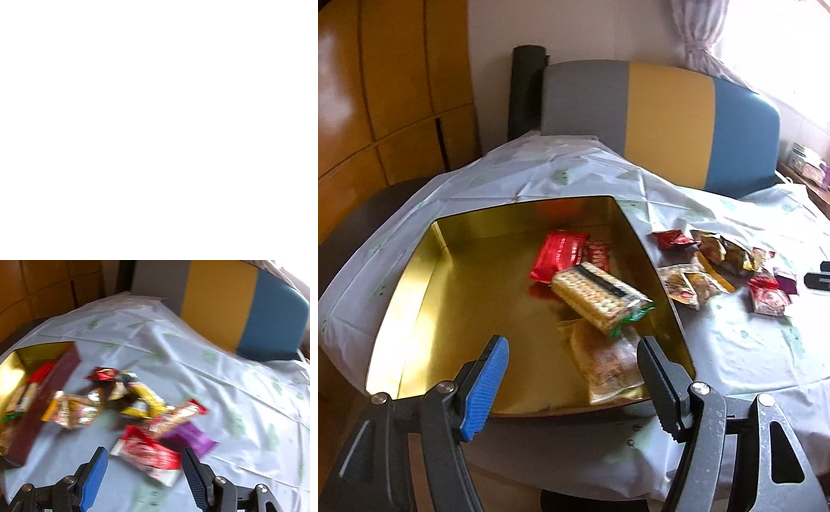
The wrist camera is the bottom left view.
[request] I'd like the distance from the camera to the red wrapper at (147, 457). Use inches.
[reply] about 7.1 inches
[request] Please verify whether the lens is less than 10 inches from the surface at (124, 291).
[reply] no
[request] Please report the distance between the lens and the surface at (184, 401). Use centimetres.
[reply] about 26.7 centimetres
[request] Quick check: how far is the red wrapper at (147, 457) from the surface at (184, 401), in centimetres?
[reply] about 12.3 centimetres
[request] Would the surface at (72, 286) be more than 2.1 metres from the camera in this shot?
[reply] no
